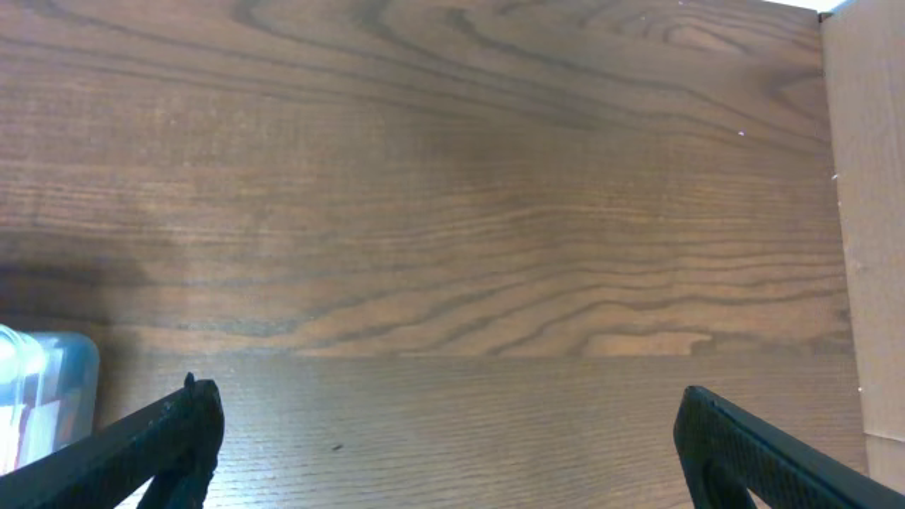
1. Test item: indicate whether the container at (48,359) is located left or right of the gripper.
left
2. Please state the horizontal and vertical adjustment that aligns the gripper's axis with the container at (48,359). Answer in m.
left: 0.215 m; down: 0.082 m
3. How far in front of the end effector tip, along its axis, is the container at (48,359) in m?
0.124 m
